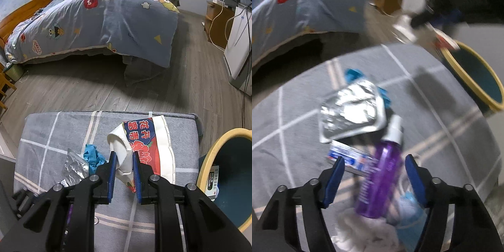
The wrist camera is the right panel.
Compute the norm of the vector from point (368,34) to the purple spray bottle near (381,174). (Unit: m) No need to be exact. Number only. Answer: 0.89
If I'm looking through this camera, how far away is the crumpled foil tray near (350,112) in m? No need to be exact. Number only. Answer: 0.14
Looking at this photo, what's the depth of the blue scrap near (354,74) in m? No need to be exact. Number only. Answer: 0.16
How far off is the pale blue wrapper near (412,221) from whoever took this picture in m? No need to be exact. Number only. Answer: 0.10
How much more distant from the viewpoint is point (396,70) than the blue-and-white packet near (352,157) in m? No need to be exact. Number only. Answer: 0.07
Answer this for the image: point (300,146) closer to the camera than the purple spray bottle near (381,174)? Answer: No
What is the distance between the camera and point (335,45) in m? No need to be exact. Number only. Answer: 0.46
